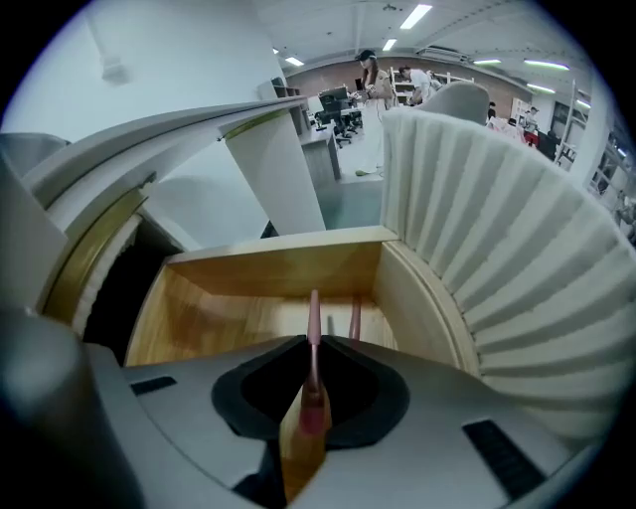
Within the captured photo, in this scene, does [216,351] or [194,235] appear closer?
[216,351]

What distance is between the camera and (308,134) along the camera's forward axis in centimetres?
131.2

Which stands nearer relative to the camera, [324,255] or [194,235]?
[324,255]

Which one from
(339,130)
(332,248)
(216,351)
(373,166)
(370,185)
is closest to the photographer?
(332,248)

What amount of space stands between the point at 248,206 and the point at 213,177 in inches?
12.23

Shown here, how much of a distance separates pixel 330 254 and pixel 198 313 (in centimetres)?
23.7

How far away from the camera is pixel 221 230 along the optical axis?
0.738 m

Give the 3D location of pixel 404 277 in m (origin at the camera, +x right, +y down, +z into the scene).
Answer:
(0.054, 0.009, 0.081)

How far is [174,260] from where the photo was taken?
0.153 metres

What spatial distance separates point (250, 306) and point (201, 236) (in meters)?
0.658

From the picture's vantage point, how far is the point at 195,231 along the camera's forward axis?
59.4cm

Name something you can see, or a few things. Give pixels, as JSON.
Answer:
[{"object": "pink stick", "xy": [313, 328]}]

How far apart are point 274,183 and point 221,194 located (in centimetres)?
37.9

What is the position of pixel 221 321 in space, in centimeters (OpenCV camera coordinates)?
(-13.7, 8.7, 19.5)

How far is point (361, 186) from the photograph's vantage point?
1252mm

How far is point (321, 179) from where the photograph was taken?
1388 millimetres

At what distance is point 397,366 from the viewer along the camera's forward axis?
5.7 cm

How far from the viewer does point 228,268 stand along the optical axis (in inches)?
5.73
